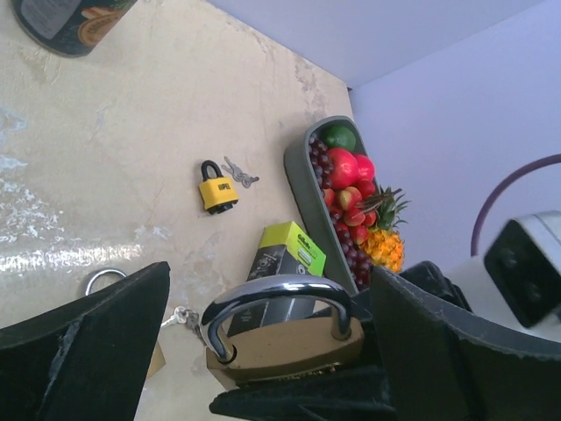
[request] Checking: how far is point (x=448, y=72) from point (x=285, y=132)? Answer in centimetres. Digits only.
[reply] 47.3
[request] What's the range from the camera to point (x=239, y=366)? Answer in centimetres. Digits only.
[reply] 15.2
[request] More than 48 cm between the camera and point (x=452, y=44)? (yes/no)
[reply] Yes.
